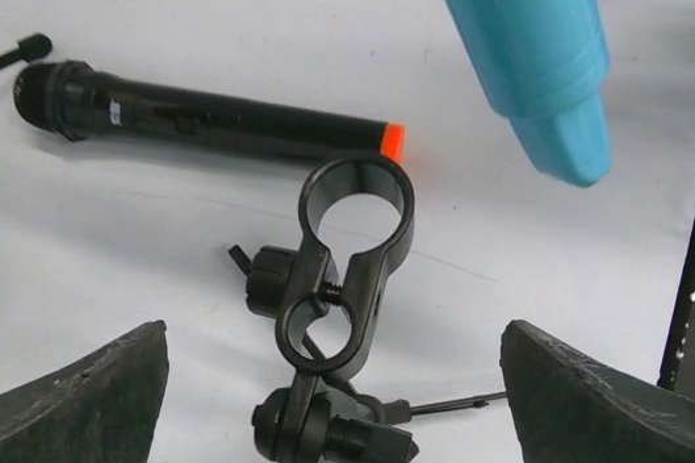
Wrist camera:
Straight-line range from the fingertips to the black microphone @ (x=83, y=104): 269 mm.
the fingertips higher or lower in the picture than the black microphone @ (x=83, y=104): Lower.
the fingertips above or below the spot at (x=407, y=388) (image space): Above.
